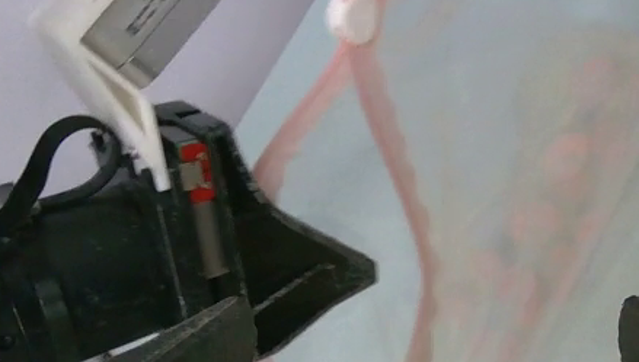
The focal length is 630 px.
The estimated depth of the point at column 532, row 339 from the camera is 388 mm.
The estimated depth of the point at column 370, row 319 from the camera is 484 mm.
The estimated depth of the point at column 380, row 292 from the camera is 490 mm.
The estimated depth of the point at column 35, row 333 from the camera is 210 mm.
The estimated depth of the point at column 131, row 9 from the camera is 193 mm.
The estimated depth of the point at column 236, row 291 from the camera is 234 mm.
